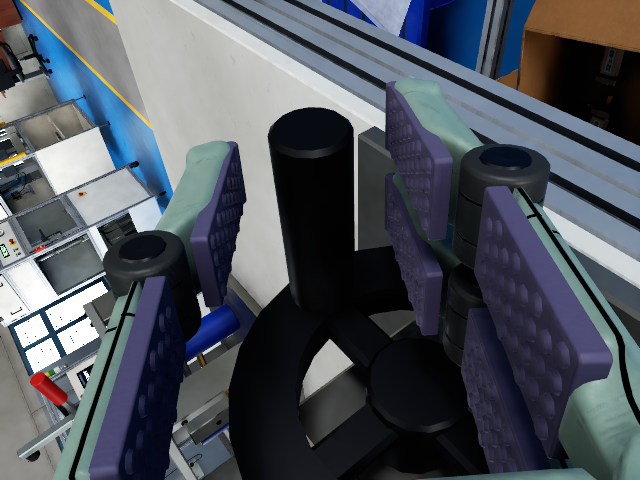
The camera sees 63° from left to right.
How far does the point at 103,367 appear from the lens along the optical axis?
0.074m

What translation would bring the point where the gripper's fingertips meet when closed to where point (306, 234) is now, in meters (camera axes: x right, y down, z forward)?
(-0.002, 0.010, 0.000)

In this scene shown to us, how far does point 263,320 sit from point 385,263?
4.4 cm

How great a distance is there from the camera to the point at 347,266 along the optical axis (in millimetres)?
144

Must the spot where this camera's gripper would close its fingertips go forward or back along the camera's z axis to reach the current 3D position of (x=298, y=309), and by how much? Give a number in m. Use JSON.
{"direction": "forward", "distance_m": 0.027}

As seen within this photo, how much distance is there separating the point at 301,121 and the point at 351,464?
0.084m

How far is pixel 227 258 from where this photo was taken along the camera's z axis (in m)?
0.119

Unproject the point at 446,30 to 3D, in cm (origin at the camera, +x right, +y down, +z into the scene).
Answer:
(35.1, -58.1, 143.7)

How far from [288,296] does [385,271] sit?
0.105ft

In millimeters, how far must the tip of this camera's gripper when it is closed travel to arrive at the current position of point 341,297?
36

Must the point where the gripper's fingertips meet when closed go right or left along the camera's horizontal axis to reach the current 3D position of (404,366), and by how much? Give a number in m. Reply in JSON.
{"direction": "right", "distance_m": 0.024}

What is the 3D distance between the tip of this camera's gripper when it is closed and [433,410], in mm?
62

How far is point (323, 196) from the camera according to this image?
0.398ft

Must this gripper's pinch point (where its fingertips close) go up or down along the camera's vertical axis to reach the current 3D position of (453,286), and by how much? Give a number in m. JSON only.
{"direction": "down", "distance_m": 0.020}

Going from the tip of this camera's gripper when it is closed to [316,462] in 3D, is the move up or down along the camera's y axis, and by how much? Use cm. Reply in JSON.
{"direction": "down", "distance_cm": 6.5}

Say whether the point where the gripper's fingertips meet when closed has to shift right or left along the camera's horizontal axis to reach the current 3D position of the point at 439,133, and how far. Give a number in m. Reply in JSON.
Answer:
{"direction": "right", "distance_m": 0.024}

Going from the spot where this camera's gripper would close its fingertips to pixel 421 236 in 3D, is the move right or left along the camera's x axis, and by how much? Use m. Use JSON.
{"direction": "right", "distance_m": 0.024}

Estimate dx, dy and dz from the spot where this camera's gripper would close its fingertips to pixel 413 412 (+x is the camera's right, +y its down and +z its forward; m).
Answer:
(0.025, 0.054, 0.001)

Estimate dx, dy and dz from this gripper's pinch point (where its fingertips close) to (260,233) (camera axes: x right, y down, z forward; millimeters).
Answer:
(-66, 4, 451)

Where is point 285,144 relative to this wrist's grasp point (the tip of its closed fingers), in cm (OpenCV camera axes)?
(-0.7, -1.0, -1.5)
